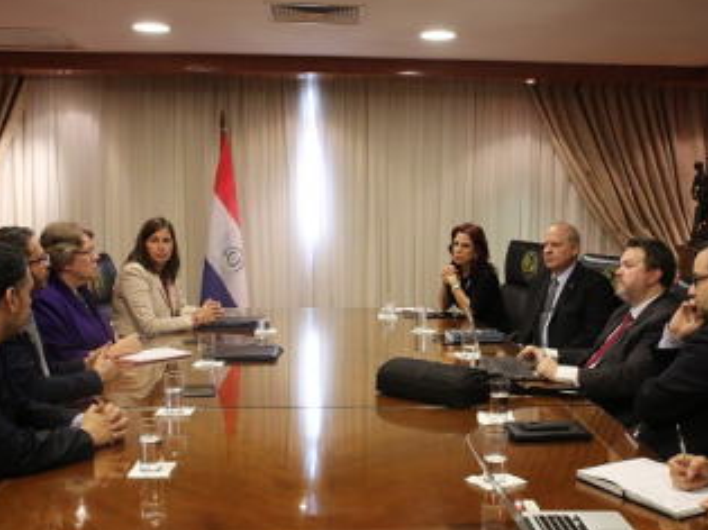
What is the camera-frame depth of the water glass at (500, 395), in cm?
253.7
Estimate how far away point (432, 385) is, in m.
2.85
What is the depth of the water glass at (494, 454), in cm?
217.4
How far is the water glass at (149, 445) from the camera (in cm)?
214.3
